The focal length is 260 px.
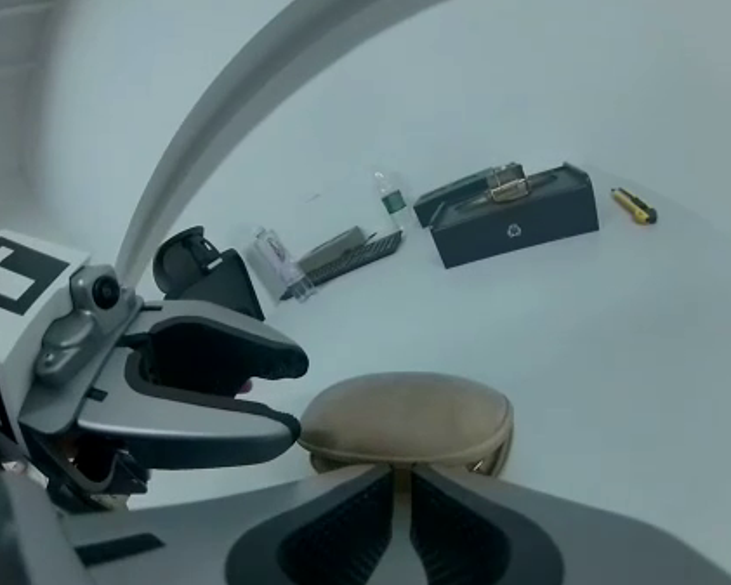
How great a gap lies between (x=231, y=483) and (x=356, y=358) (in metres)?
0.218

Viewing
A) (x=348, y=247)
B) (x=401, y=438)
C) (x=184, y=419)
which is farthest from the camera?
(x=348, y=247)

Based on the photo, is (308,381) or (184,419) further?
(308,381)

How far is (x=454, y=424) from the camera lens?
11.5cm

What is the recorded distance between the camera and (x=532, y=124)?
59.5 cm

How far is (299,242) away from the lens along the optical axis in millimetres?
1080

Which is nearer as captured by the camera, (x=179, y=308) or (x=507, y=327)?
(x=179, y=308)

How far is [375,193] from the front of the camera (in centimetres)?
87.2

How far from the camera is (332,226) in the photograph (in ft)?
3.254

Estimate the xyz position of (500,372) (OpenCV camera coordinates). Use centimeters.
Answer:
(11.4, 6.6, 19.6)

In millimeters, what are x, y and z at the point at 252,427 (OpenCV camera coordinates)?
(-50, 56, 100)

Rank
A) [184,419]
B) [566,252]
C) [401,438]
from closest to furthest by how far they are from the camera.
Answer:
[184,419] < [401,438] < [566,252]

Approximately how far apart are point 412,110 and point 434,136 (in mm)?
100

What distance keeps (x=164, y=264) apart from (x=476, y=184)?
0.992 metres

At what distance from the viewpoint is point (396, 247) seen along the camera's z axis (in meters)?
0.675

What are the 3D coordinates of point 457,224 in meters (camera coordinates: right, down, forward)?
(0.134, -0.104, 0.376)

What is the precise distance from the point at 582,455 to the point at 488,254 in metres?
0.318

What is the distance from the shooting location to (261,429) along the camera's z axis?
3.97 inches

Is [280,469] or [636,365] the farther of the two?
[280,469]

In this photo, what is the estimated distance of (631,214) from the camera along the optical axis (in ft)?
0.887

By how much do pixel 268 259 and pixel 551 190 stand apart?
0.615 meters

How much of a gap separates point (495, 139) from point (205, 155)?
1086 millimetres

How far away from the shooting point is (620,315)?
6.53 inches
